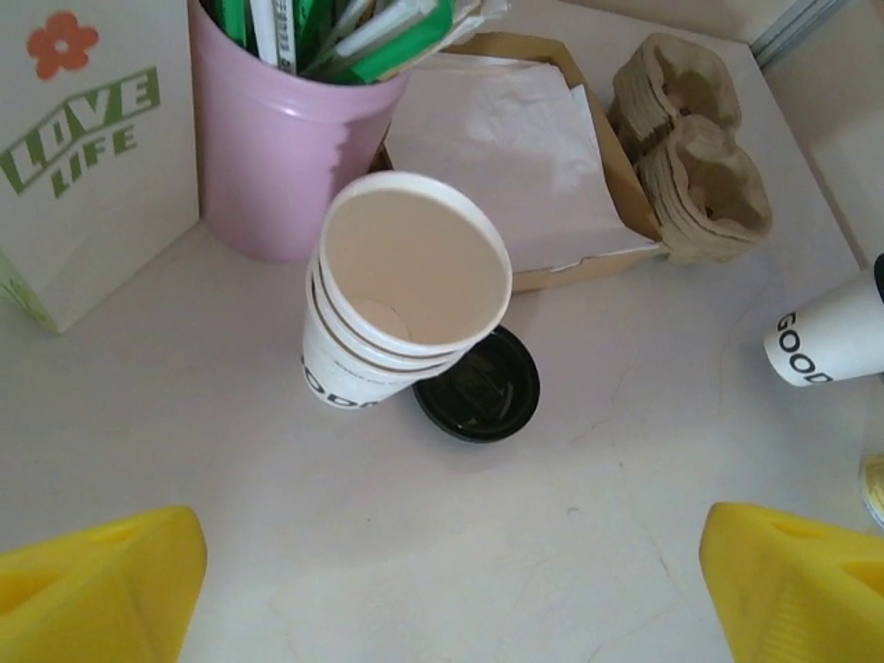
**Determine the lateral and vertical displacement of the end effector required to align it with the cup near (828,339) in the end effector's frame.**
right by 30.0 cm; down by 11.7 cm

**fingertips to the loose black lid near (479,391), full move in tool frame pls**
right by 2.2 cm; down by 13.0 cm; forward by 25.3 cm

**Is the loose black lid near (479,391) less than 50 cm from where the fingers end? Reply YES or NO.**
YES

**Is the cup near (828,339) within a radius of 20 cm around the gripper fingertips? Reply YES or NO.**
NO

